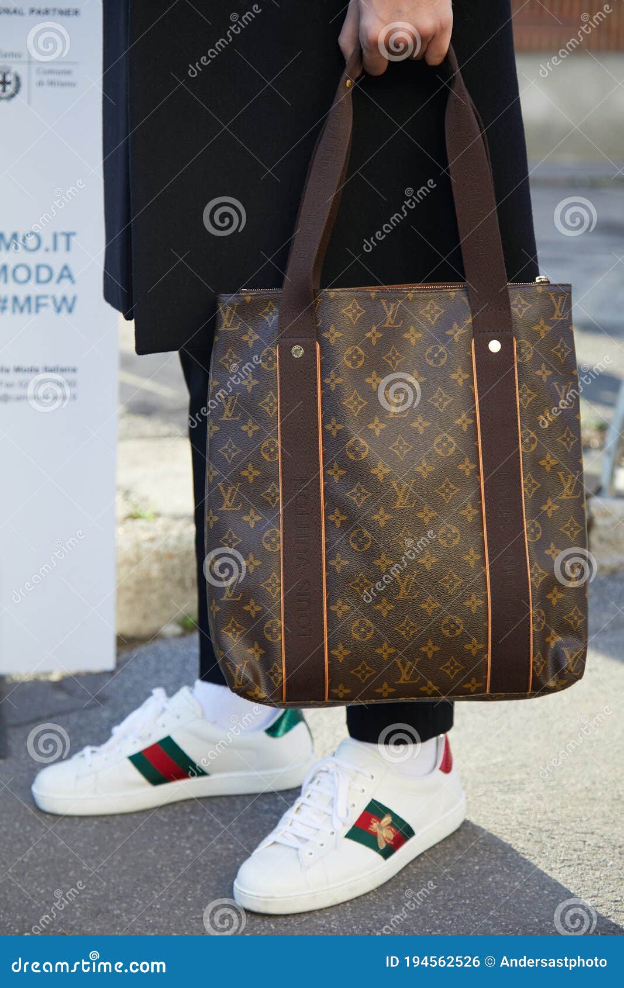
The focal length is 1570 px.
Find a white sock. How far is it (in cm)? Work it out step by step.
Pixel: (233, 708)
Edge pixels: (193, 693), (272, 723)
Apparent size = sqrt((272 - 193)^2 + (723 - 693)^2) = 85 px
Actual size: about 8.4 cm
Depth = focal length * actual size / apparent size = 1570 * 8.4 / 85 = 155.2 cm
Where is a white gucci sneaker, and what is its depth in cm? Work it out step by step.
Pixel: (175, 760)
Edge pixels: (33, 784), (310, 740)
Apparent size = sqrt((310 - 33)^2 + (784 - 740)^2) = 280 px
Actual size: about 27.9 cm
Depth = focal length * actual size / apparent size = 1570 * 27.9 / 280 = 156.4 cm
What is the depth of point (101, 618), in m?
1.731
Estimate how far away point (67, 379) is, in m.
1.659
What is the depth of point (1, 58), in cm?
157.9
